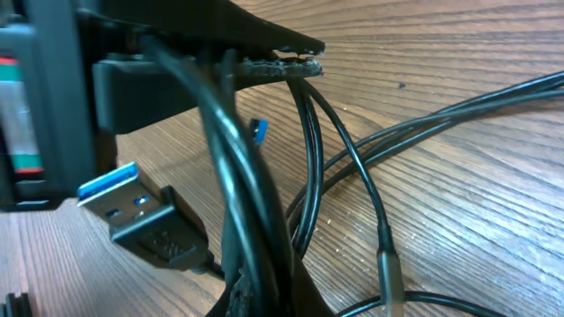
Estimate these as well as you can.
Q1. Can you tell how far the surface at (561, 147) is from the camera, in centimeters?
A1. It's about 14.8 centimeters away.

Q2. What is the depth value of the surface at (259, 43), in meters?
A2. That's 0.092 meters.

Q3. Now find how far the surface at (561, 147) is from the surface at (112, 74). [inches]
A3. That's roughly 8.0 inches.

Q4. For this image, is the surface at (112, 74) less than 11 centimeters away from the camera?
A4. yes

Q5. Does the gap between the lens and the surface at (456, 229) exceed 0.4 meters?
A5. no

